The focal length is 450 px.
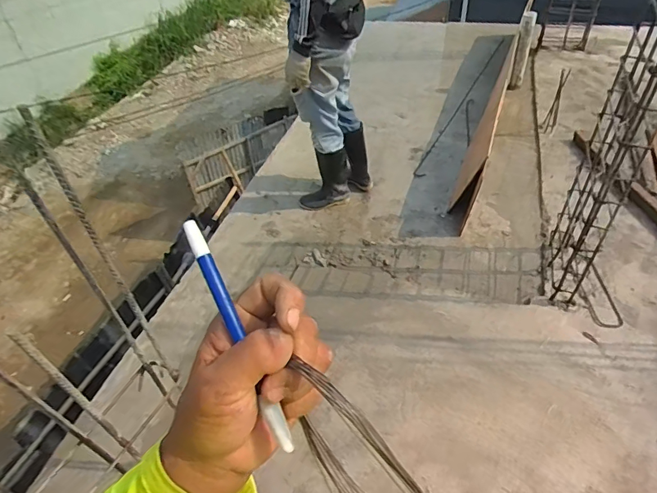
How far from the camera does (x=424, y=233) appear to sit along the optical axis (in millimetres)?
2218

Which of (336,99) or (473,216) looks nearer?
(336,99)

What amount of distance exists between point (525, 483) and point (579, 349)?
561mm

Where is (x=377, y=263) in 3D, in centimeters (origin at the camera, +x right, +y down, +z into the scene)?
(23.0, 7.8, 209.1)

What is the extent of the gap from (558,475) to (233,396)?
4.805ft

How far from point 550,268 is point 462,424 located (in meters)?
0.84

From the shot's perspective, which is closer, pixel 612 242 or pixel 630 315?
pixel 630 315

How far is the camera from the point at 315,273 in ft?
6.73

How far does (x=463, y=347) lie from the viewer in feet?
5.56

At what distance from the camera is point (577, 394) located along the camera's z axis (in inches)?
60.41

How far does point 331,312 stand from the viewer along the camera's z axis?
1850 mm

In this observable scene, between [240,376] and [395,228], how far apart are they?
206.5 centimetres

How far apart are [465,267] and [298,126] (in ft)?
4.67

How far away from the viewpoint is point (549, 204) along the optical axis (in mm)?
2302

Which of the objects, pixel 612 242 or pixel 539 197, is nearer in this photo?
pixel 612 242

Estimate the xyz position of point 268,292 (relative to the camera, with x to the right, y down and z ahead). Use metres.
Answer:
(-0.036, 0.027, 0.262)

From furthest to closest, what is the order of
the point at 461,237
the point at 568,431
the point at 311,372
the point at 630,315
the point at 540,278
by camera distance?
the point at 461,237 → the point at 540,278 → the point at 630,315 → the point at 568,431 → the point at 311,372

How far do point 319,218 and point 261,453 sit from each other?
6.925 ft

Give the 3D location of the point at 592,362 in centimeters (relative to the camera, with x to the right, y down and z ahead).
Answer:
(95.0, 41.9, 160.9)

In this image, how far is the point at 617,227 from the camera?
2.09 metres

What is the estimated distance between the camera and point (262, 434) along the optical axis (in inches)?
10.71

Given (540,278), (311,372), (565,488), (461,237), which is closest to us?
(311,372)

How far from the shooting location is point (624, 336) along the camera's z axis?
5.552 ft
